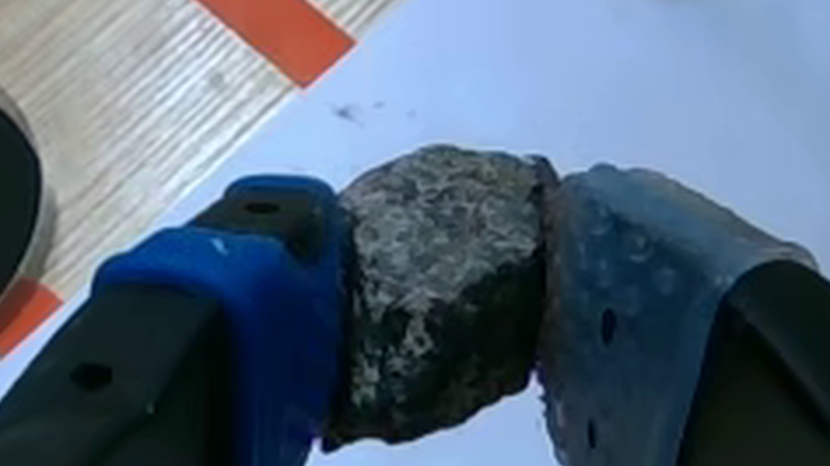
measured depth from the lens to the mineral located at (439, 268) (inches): 5.4
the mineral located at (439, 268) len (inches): 1.2
